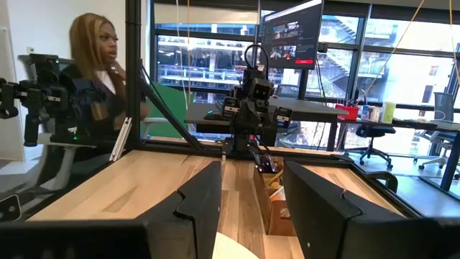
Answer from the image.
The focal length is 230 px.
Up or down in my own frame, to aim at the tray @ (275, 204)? down
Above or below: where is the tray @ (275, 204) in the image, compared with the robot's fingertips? below
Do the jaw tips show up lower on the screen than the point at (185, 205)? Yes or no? no
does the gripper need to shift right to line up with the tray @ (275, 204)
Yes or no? yes
